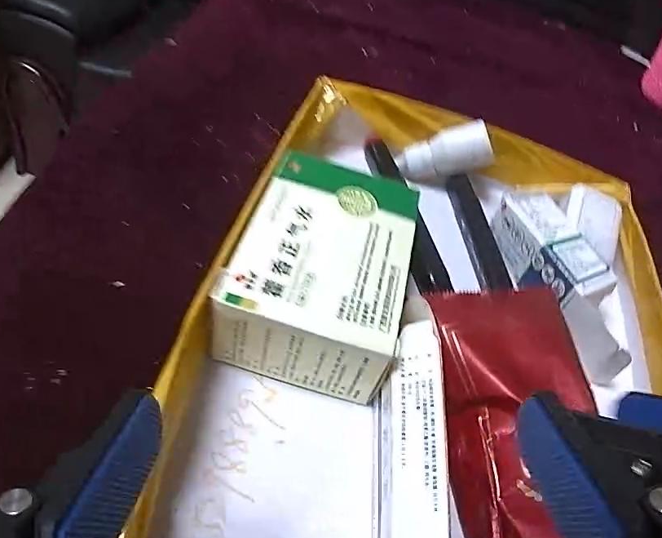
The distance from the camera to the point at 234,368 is 0.205 m.
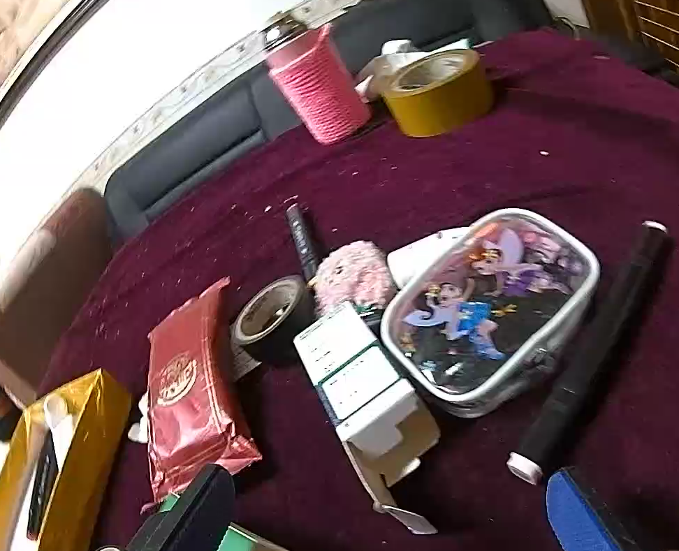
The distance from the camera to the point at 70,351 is 0.570 m.
